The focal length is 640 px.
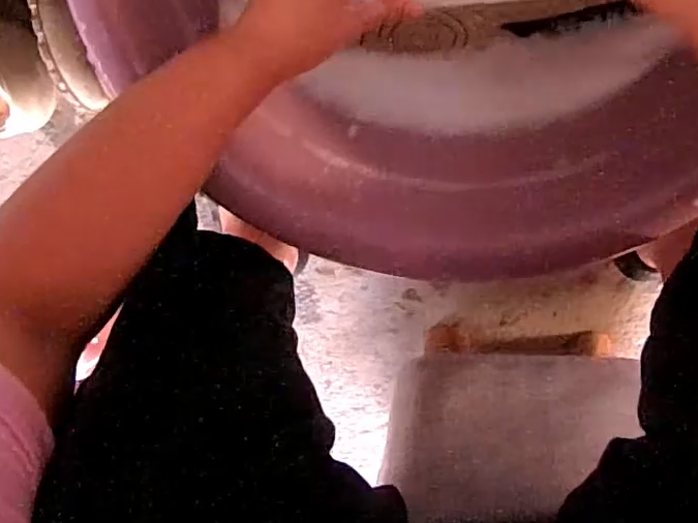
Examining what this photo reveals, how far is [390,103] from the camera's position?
16.32 inches

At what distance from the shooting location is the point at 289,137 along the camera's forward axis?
0.398m

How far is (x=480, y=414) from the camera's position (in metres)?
0.500

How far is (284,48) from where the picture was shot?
31.1 centimetres

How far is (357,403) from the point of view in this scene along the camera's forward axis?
72.2 cm

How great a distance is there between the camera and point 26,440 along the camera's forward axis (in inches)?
8.17

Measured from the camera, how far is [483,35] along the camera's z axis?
1.226 feet

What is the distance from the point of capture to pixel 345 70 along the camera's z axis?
1.366 ft

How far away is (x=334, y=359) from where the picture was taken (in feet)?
2.243
